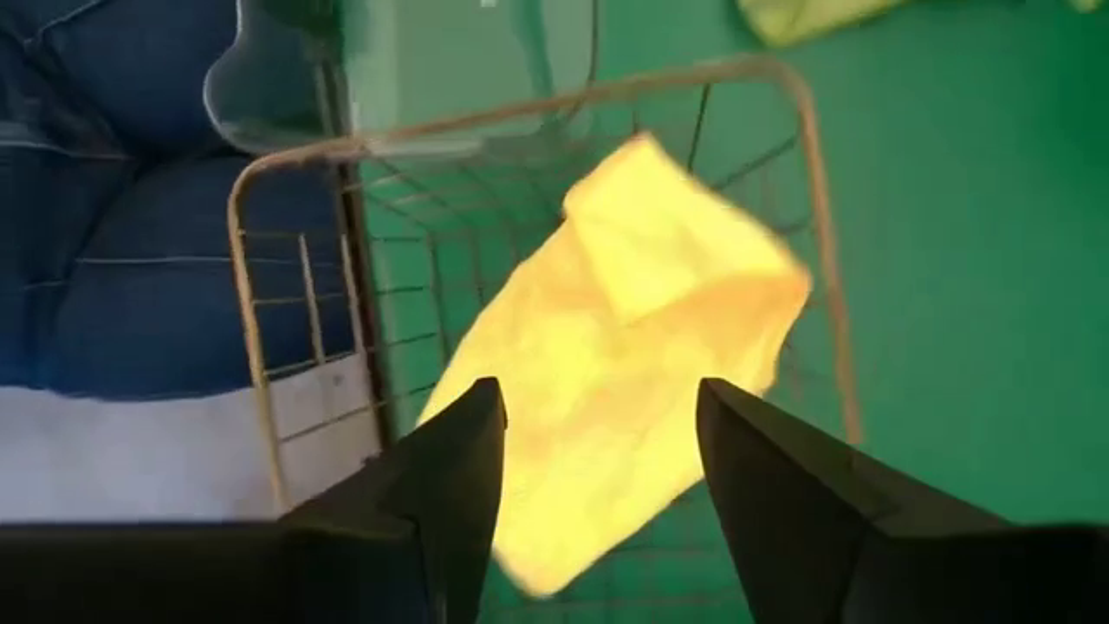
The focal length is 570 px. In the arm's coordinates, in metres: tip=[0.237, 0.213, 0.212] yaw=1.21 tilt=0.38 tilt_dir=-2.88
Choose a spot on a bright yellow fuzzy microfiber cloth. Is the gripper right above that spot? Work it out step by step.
Bright yellow fuzzy microfiber cloth: pixel (652, 302)
Going straight down, the gripper lands at: (648, 340)
Gap right in the picture ~ 0.002 m
Gap up in the picture ~ 0.017 m
Picture right, in the arm's axes = (cos(yaw), sin(yaw)) = (cos(1.21), sin(1.21)) = (0.353, 0.936)
Picture up, in the arm's axes = (-sin(yaw), cos(yaw)) = (-0.936, 0.353)
Move = gap right * picture right + gap up * picture up = 0.002 * (0.353, 0.936) + 0.017 * (-0.936, 0.353) = (-0.015, 0.008) m
Target = tip + move = (0.237, 0.213) + (-0.015, 0.008) = (0.222, 0.221) m
Distance to move = sqrt((-0.015)**2 + 0.008**2) = 0.017 m
Lined up (within 0.02 m)? 0.017 < 0.02, so yes
